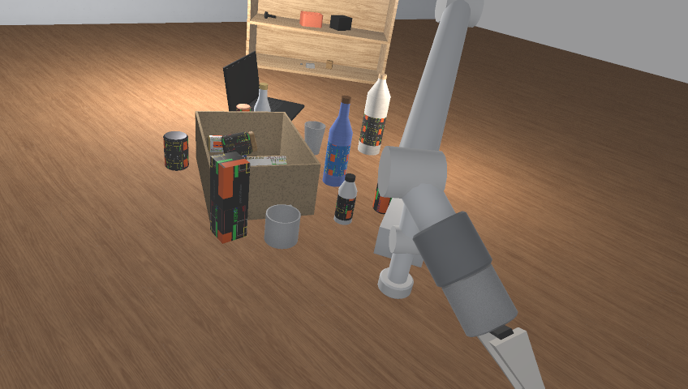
Distance between the bottle located at (338, 147) and the mug located at (281, 231) please around 40.4 centimetres
How much farther from the viewer is the bottle located at (338, 147) than the mug located at (281, 231)? around 28.7 centimetres
depth from camera for point (135, 368) around 81.9 centimetres
What distance is point (248, 70) from the camera at? around 199.9 centimetres
Work out how far point (559, 118) is from the camera's viewpoint. around 260.8 centimetres
